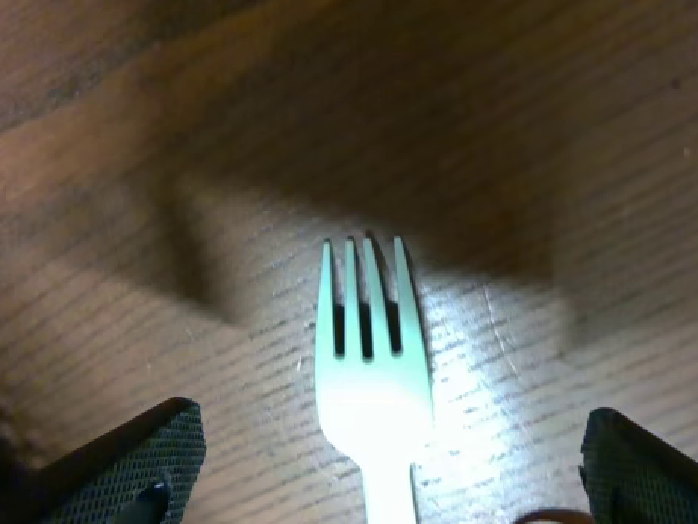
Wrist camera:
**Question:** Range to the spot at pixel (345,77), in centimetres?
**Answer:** 9.6 centimetres

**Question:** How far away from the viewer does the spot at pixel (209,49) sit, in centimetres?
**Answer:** 9.8 centimetres

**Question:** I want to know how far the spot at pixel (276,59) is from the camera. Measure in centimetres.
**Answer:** 9.7 centimetres

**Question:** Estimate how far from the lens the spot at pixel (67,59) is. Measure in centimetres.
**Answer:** 10.3 centimetres

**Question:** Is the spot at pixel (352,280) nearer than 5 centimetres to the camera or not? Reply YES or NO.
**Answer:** NO

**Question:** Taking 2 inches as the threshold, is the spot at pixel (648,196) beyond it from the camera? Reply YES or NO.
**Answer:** YES

